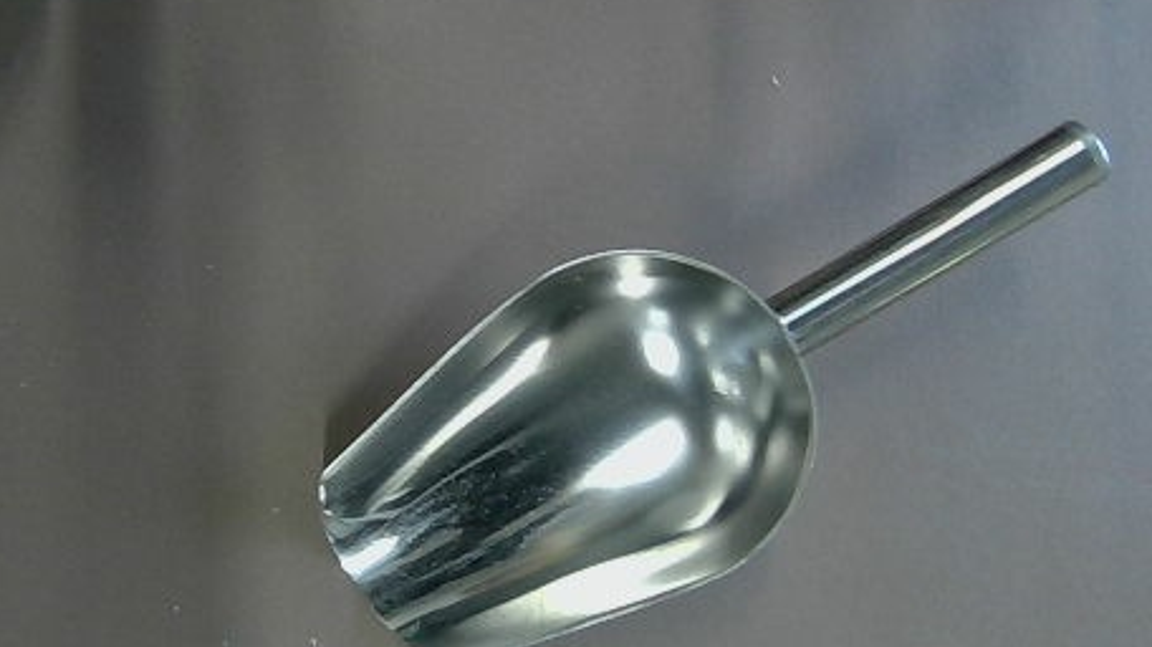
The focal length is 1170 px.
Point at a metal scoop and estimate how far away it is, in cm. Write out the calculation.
Pixel: (602, 453)
Opposite edges: (684, 258), (782, 518)
Size in the image = sqrt((782 - 684)**2 + (518 - 258)**2) = 278 px
Real size ~ 7.8 cm
Depth = focal length * real size / size in the image = 1170 * 7.8 / 278 = 32.8 cm
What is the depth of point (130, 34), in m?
0.359
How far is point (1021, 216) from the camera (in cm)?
31.0
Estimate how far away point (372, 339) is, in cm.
36.3
